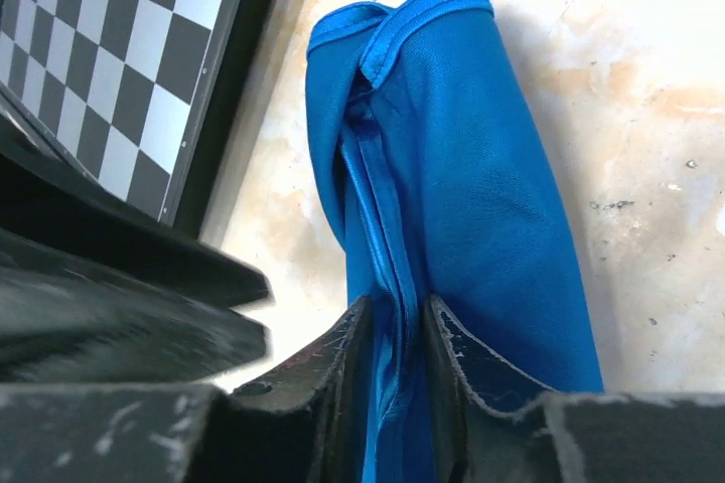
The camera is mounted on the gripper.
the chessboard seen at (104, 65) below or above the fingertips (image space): above
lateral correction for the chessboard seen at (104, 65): left
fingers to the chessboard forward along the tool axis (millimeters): 160
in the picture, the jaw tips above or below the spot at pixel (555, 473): above
